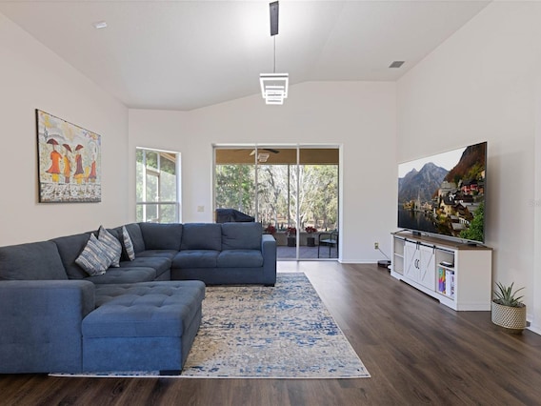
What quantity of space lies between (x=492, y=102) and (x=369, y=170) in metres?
2.71

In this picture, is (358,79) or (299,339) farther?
(358,79)

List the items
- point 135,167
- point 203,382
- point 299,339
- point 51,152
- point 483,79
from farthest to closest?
point 135,167
point 483,79
point 51,152
point 299,339
point 203,382

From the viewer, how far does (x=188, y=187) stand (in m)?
6.41

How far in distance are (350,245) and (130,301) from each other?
482 cm

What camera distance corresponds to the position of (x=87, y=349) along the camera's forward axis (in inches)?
84.6

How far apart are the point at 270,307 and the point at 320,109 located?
13.9 feet

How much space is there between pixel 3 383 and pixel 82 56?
3.26m

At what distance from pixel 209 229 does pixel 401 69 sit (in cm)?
434

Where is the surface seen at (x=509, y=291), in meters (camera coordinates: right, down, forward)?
(2.31, 0.86, 3.26)

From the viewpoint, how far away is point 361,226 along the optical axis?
647 cm

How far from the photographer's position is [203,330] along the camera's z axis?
2.98 m

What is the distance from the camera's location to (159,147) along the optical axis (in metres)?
6.00

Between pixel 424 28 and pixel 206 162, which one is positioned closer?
pixel 424 28

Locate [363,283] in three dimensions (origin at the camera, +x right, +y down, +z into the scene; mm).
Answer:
(1368, 1191, 4881)

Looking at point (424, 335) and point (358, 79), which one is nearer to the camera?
point (424, 335)

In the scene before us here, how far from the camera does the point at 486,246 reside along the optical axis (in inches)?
153

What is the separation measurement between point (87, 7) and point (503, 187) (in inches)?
179

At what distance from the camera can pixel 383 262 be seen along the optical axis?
613cm

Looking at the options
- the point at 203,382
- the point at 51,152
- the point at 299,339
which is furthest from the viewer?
the point at 51,152

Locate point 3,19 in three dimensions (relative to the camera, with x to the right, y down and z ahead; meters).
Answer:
(-2.27, -1.55, 2.68)

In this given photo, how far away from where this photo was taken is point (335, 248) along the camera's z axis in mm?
6768

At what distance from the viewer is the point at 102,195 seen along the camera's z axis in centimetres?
456
